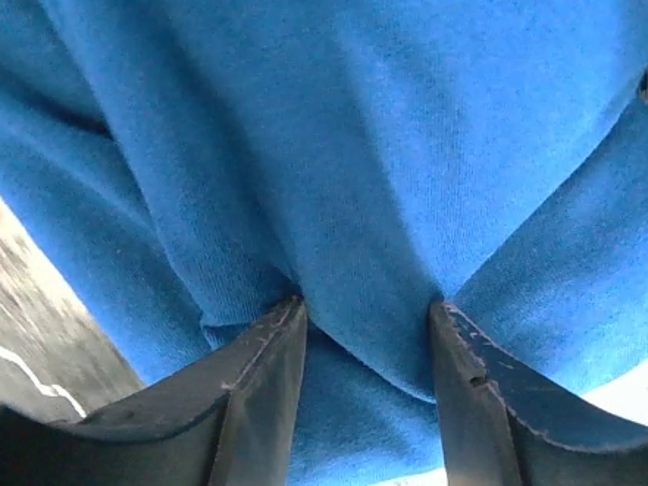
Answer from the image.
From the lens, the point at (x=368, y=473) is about 158 millimeters away.
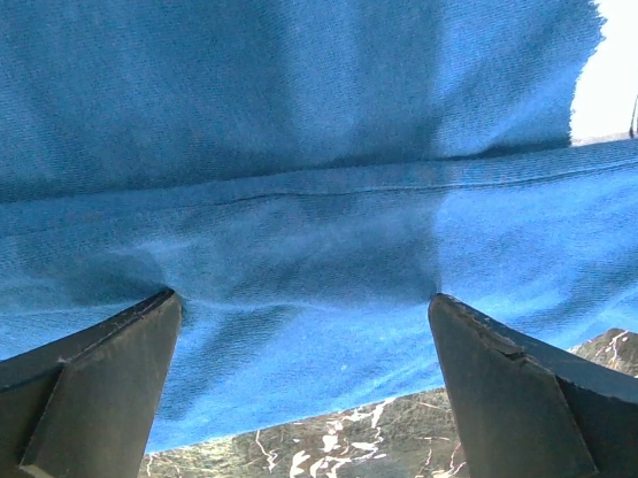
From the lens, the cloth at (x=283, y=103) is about 114 millimeters away.
